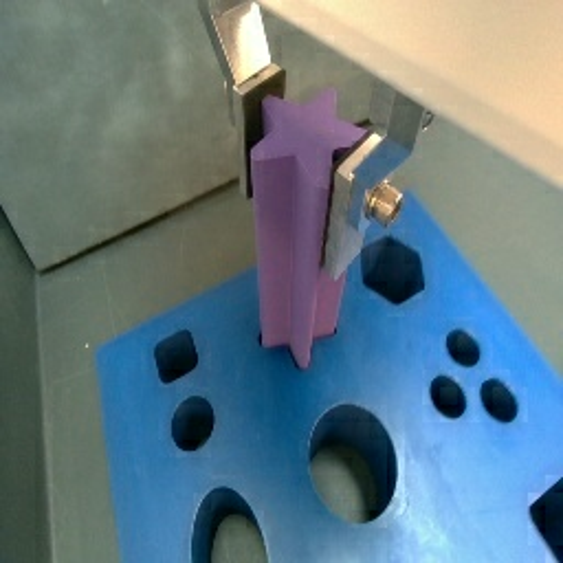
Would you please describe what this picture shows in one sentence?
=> A metal gripper is holding a purple star-shaped peg at a matching hole in a blue board that has several other holes of various shapes.
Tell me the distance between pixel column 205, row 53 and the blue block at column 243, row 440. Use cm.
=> roughly 26.1 cm
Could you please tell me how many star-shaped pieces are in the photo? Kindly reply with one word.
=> One
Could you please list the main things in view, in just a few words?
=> Purple star-shaped peg, metal gripper fingers, blue board with holes, grey surfaces
